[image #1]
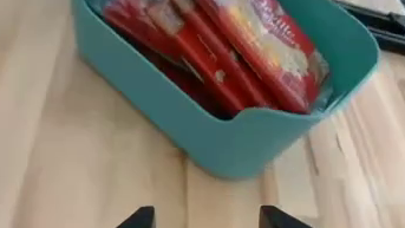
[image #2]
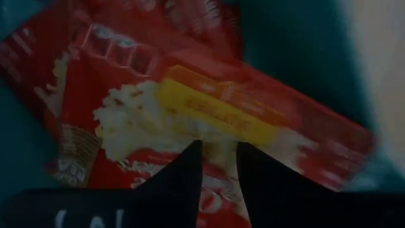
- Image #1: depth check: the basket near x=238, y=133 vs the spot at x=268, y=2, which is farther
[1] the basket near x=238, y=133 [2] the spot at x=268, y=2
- 2
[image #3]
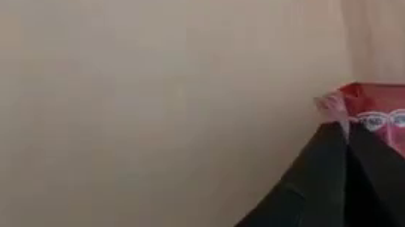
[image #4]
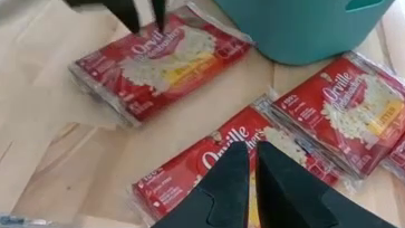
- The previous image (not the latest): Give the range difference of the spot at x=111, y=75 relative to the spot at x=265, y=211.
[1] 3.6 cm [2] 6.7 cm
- 2
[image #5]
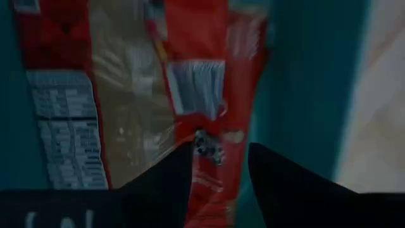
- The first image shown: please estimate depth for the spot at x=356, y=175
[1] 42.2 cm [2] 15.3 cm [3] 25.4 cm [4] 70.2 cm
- 1
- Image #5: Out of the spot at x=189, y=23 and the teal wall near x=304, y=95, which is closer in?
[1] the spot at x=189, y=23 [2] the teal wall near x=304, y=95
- 1
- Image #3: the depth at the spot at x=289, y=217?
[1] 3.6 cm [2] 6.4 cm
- 2
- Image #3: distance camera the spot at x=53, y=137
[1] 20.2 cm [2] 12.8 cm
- 2
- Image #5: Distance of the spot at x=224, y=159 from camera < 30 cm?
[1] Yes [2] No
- 1
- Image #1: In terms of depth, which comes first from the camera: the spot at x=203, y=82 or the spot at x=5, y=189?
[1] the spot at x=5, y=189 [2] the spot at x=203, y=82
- 1
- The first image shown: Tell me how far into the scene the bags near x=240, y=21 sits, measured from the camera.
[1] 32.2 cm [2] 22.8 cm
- 1
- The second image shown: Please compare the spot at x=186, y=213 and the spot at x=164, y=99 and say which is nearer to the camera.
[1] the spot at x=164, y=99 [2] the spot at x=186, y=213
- 2
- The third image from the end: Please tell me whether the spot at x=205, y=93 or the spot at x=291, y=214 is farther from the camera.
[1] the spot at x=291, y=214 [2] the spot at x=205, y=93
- 2
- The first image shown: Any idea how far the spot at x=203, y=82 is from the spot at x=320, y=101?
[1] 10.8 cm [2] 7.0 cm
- 1
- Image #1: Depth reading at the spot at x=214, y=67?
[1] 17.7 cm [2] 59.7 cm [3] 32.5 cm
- 3
